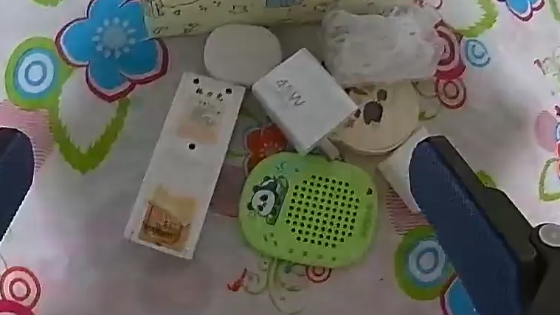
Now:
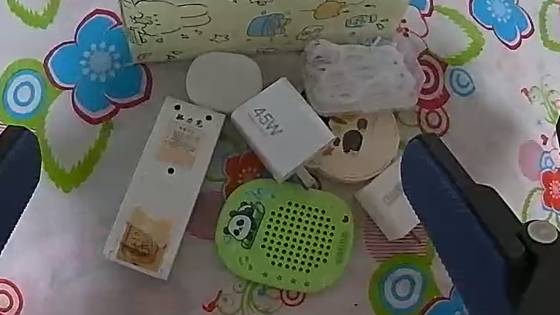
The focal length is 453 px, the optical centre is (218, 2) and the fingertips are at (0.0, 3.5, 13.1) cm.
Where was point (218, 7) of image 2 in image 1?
out of view
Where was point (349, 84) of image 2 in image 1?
[369, 54]
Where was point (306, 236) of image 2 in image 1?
[330, 210]
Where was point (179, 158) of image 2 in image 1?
[199, 133]
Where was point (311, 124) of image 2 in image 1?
[333, 94]
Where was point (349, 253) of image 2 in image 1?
[373, 226]
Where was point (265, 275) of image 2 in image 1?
[291, 251]
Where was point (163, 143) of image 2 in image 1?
[183, 118]
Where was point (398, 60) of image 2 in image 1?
[416, 30]
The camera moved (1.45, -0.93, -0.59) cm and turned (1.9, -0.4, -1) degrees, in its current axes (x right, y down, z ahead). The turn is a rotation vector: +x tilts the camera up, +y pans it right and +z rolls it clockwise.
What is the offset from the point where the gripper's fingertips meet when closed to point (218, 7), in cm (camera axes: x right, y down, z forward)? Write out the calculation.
Same point in image 1: out of view, so can't triangulate
Depth ~ 28.1 cm
Right of the camera = (x - centre x) * depth / focal length = (218 - 218) * 28.1 / 453 = 0.0 cm
Down from the camera = (y - centre y) * depth / focal length = (7 - 2) * 28.1 / 453 = 0.3 cm
From the fingertips = (right, down, depth) - fingertips = (0.0, 0.3, 28.1) - (0.0, 3.5, 13.1) = (0.0, -3.2, 15.0) cm
Is that point where the fingertips would close? no
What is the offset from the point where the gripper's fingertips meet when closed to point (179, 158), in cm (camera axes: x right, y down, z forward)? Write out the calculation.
Same point in image 1: (199, 133)
Lens distortion: too large to triangulate
Depth ~ 28.4 cm
Right of the camera ~ -2.6 cm
Down from the camera ~ 10.2 cm
From the fingertips = (right, down, depth) - fingertips = (-2.6, 10.2, 28.4) - (0.0, 3.5, 13.1) = (-2.6, 6.7, 15.3) cm
Is that point where the fingertips would close? no
